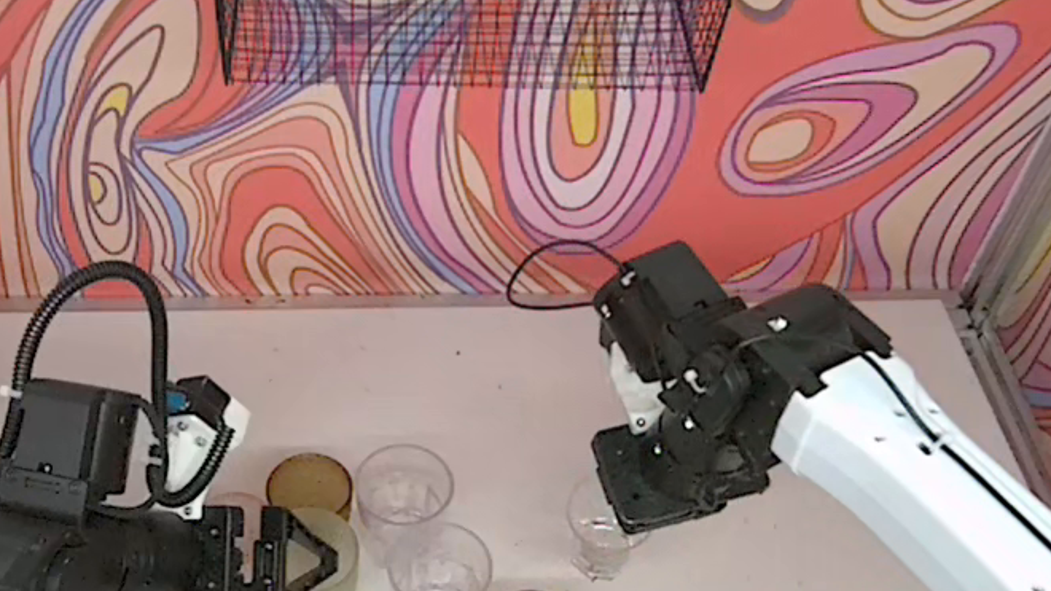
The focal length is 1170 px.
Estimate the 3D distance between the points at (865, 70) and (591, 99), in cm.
24.4
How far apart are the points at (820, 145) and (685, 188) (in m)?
0.132
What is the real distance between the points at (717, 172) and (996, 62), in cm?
25.8
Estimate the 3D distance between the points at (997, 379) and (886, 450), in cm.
80.4
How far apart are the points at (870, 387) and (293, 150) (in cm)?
69.9
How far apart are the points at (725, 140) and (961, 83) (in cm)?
21.4
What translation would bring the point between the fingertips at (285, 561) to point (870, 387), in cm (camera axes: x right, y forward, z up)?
29.9, -24.5, 11.3
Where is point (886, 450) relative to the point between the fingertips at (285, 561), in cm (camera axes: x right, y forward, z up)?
29.9, -26.3, 8.4
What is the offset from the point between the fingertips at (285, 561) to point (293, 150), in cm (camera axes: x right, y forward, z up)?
-1.8, 32.8, 35.8
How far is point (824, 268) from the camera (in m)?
1.256
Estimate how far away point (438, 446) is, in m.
1.004
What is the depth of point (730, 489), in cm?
74.9
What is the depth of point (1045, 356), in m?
1.183
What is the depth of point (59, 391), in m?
0.632
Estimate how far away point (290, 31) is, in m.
1.041
